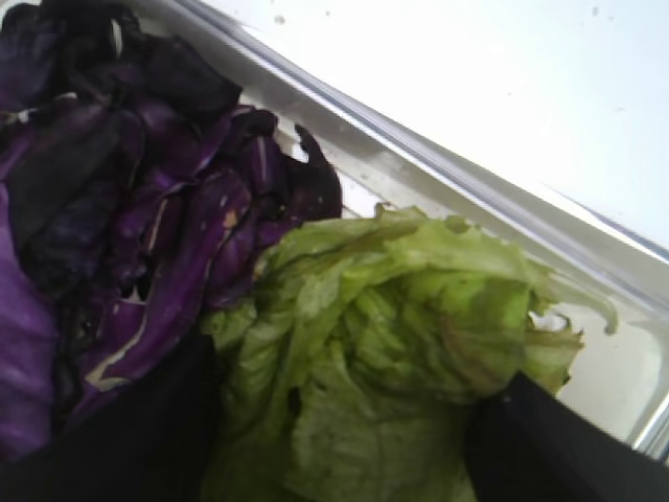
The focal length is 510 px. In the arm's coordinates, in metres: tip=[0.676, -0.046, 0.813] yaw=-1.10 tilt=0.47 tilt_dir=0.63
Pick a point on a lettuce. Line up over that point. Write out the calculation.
Lettuce: pixel (387, 321)
Spot straight below the gripper: (336, 376)
Gap right in the image ≈ 0.012 m
Gap up in the image ≈ 0.014 m
Image right, in the arm's axes = (cos(yaw), sin(yaw)) = (cos(-1.10), sin(-1.10)) = (0.454, -0.891)
Image up, in the arm's axes = (-sin(yaw), cos(yaw)) = (0.891, 0.454)
Move = gap right × image right + gap up × image up = 0.012 × (0.454, -0.891) + 0.014 × (0.891, 0.454) = (0.018, -0.004) m
New position = tip + move = (0.676, -0.046) + (0.018, -0.004) = (0.694, -0.050) m
Length of the move = √(0.018² + (-0.004)²) = 0.018 m
Already lined up (within 0.02 m)? 0.018 < 0.02, so yes
